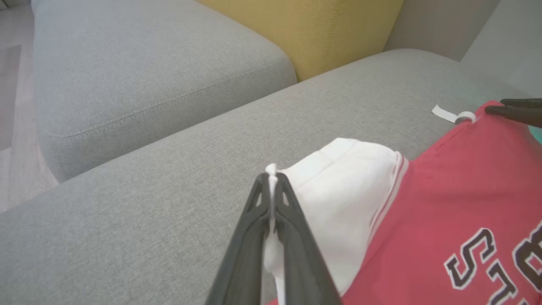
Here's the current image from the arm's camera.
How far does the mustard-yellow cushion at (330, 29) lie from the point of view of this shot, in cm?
47.2 centimeters
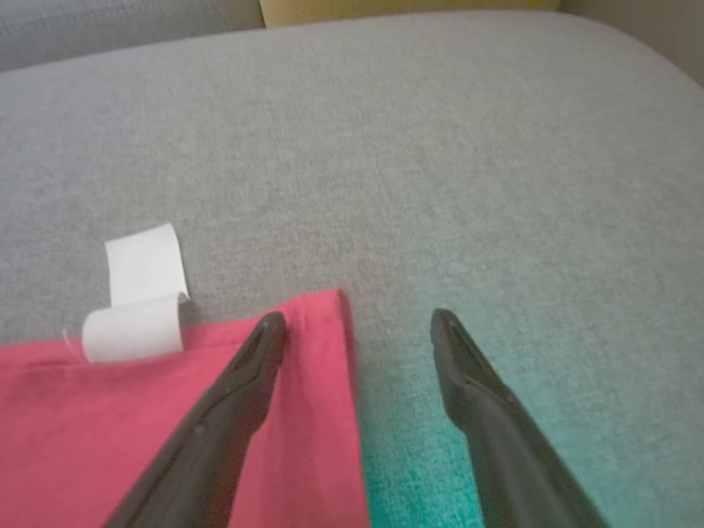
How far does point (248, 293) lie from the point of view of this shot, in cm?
12.6 centimeters
